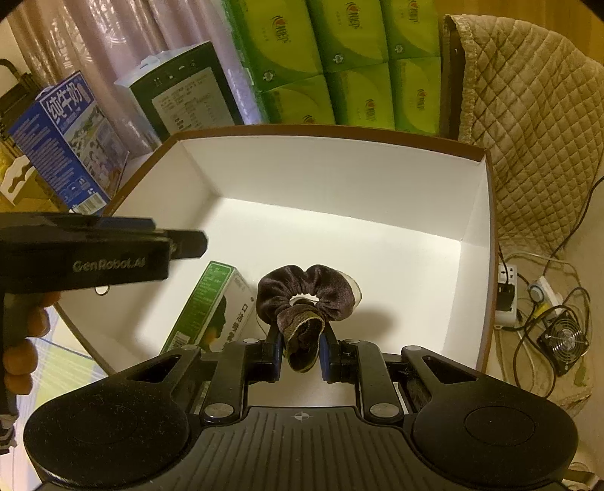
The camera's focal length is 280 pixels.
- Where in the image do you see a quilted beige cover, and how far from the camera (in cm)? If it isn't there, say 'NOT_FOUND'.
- (x=529, y=132), 35.0 centimetres
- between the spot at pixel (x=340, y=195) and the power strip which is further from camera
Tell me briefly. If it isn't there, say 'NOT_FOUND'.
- It's the power strip.
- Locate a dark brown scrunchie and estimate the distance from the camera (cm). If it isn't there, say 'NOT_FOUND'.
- (x=305, y=298), 12.4 centimetres
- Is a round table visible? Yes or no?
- No.
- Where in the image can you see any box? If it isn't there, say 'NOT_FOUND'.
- (x=339, y=170)
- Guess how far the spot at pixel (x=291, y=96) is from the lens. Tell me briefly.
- The spot at pixel (x=291, y=96) sits about 29.3 centimetres away.
